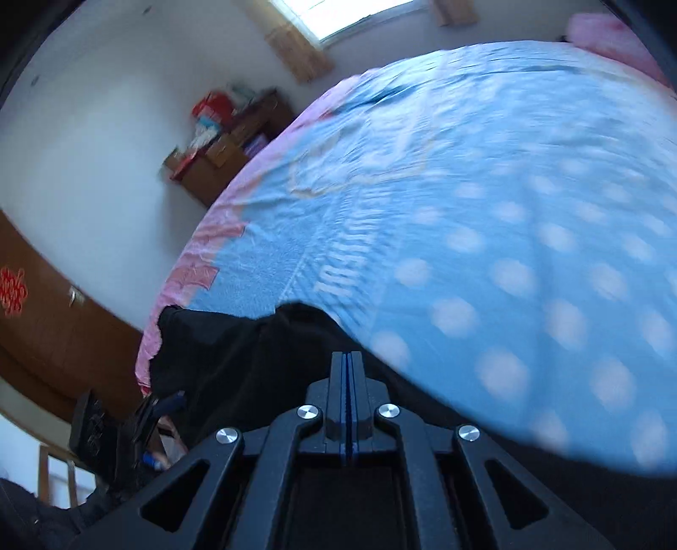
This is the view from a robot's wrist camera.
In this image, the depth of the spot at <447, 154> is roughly 28.2 cm.
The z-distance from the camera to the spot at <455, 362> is 15.9 cm.
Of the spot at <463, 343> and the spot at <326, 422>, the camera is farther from the spot at <463, 343>.
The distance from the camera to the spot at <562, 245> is 14.7 cm.
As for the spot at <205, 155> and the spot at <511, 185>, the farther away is the spot at <205, 155>.
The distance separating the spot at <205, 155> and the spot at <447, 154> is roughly 180.1 cm.
